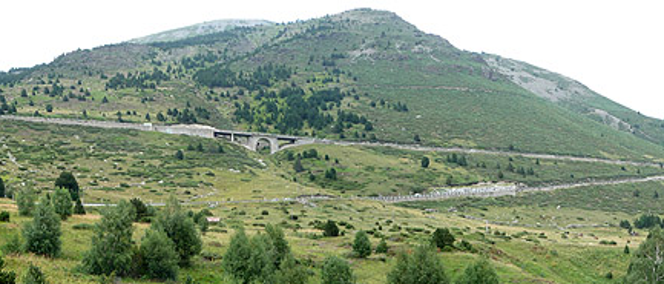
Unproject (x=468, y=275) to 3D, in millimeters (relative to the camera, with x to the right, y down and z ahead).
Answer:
(9991, 9764, 36402)

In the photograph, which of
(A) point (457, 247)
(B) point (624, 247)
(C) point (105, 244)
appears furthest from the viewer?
(B) point (624, 247)

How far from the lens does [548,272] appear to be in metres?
50.6

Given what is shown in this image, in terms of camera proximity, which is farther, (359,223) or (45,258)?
(359,223)

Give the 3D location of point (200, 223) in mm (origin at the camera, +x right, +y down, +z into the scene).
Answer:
(-12075, 7530, 46943)

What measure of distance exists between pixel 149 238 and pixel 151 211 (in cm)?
2108

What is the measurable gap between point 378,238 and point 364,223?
57.0 feet

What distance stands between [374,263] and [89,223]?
22.9 m

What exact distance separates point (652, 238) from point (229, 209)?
57.4 metres

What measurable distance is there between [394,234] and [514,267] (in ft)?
51.5

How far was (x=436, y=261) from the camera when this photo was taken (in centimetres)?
2174

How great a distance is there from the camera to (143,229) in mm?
40524

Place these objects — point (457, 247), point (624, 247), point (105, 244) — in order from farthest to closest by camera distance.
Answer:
point (624, 247) → point (457, 247) → point (105, 244)

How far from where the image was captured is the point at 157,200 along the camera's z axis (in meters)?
79.0

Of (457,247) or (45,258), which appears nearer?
(45,258)

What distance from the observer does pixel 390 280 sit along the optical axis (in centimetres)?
2220

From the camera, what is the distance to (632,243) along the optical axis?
2870 inches

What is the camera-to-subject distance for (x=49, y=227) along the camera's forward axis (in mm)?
29041

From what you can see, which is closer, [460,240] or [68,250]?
[68,250]

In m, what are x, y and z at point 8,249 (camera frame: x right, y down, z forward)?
(-17.43, 5.83, 27.87)

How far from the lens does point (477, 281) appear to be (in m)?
36.0

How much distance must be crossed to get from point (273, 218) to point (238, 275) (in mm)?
39144

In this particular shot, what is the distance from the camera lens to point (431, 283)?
21.4m
